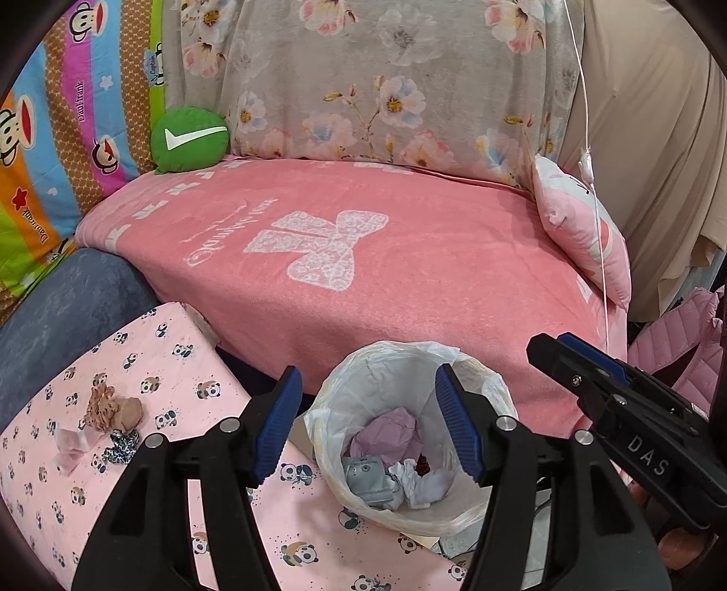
Quick one: depth of the green cushion located at (190, 139)? (Unit: centimetres) Digits only.
79.7
Tell me the distance from the camera to the panda-print cloth located at (182, 364). (Unit: centimetres) Digits only.
32.2
camera to the white plastic bag located at (409, 353) distance pls
(Unit: centimetres) Digits only.
36.4
Next: depth of the pink pillow located at (582, 227) minus depth of pixel (334, 329). (Unit: centimetres) Digits only.
6.8
Distance of the grey packet located at (368, 478) from the lens? (Unit: centimetres) Digits only.
38.0
Which of pixel (574, 184) and the pink blanket located at (409, 273) is at the greater distance from the camera?
pixel (574, 184)
Check if pixel (549, 262) is closer to camera than pixel (287, 343). Yes or no?
No
